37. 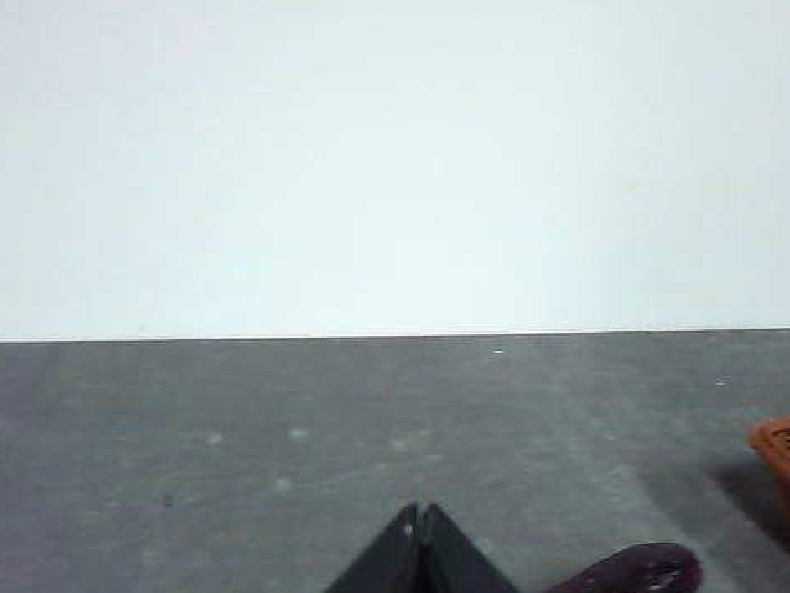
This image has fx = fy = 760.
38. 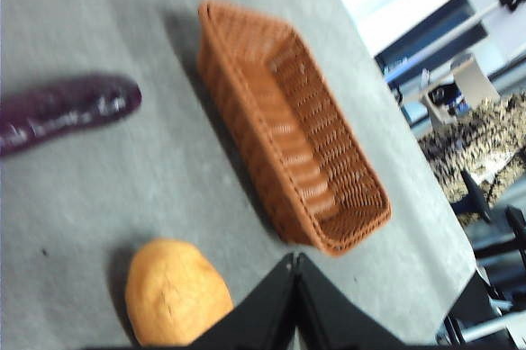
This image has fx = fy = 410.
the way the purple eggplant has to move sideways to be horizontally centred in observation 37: left.
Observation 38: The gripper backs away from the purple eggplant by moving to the right.
